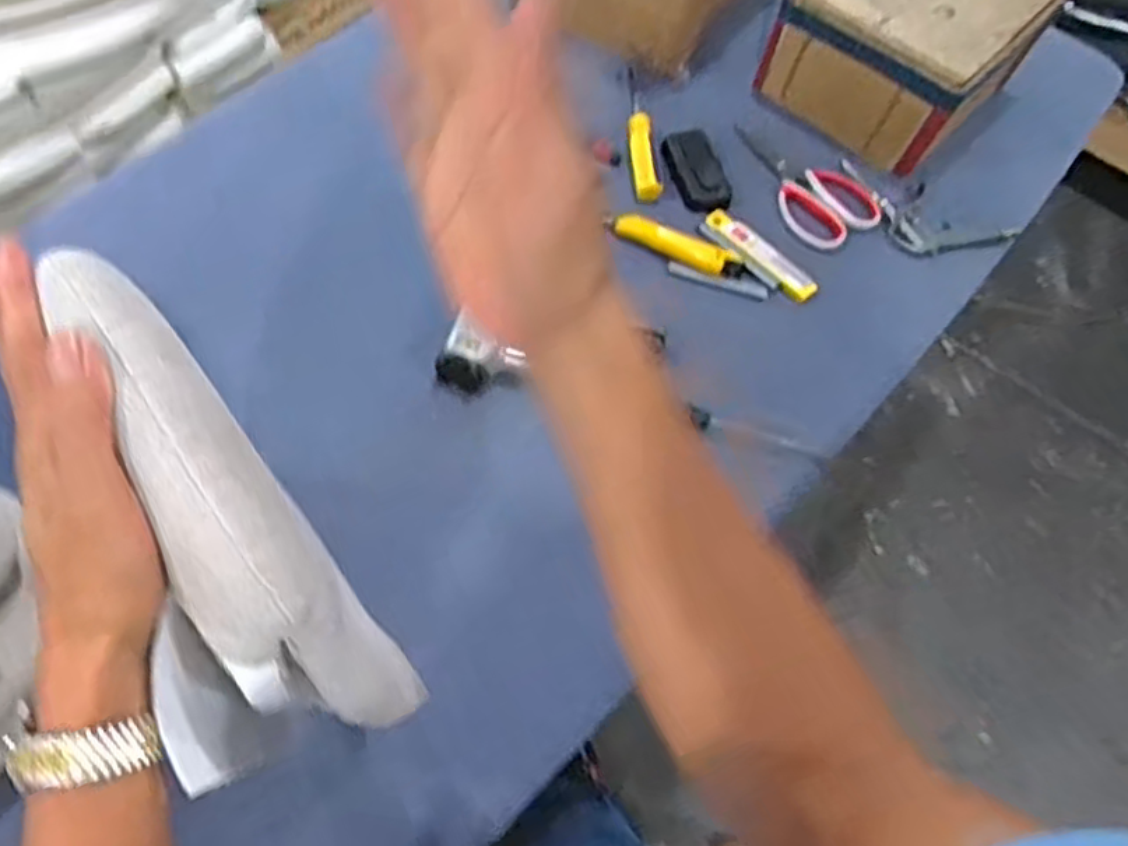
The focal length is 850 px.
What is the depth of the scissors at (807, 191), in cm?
93.9
